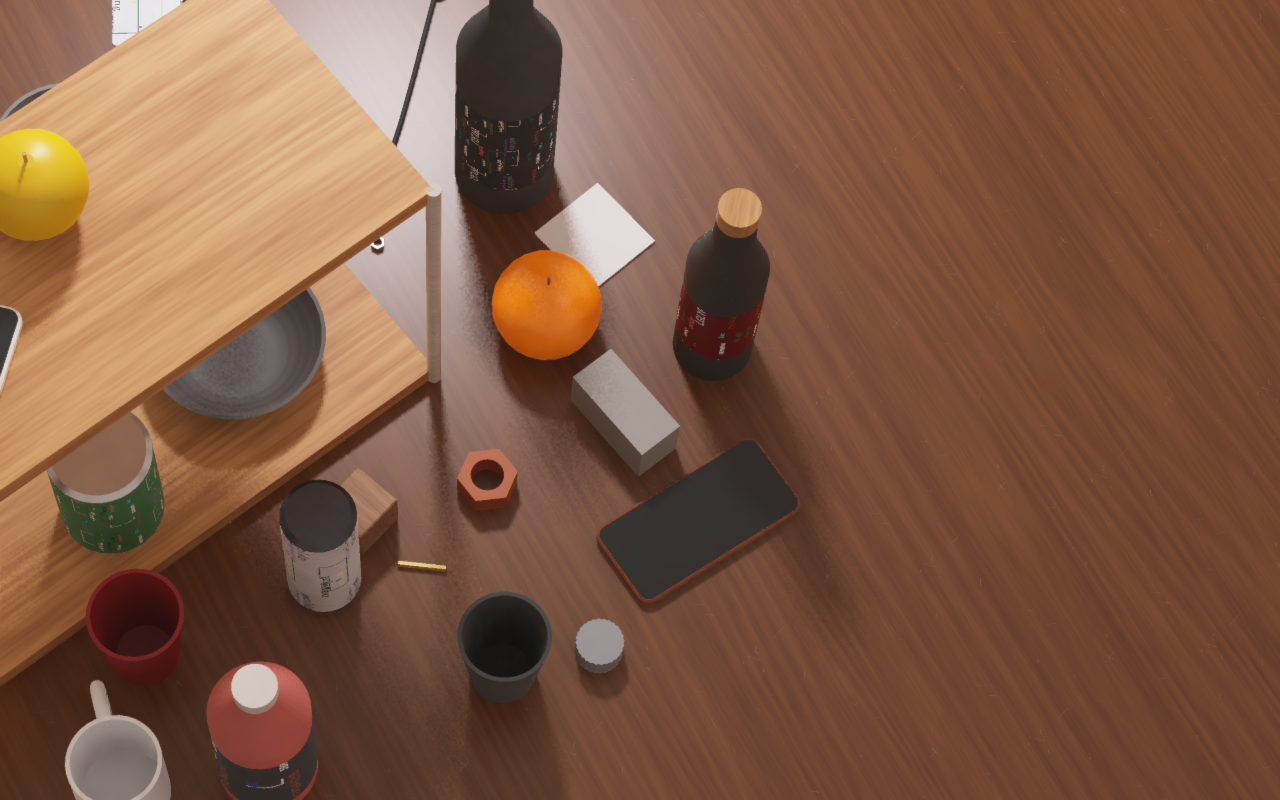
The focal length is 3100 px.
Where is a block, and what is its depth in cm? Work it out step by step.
Pixel: (624, 412)
Edge pixels: (586, 368), (663, 456)
Span in pixels = √((663 − 586)² + (456 − 368)²) = 117 px
Physical span ≈ 8.6 cm
Depth = focal length × physical span / span in pixels = 3100 × 8.6 / 117 = 227.9 cm
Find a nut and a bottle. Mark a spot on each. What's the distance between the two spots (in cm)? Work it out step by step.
Nut: at (485, 463), depth ≈ 227.0 cm
Bottle: at (723, 291), depth ≈ 218.4 cm
Gap across the image ≈ 21.1 cm
Depth gap = 227.0 − 218.4 = 8.6 cm
Total distance = √(gap across the image² + depth gap²) = √(21.1² + 8.6²) = 22.8 cm
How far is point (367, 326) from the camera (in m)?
2.302
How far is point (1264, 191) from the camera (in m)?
2.411
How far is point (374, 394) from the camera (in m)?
2.281
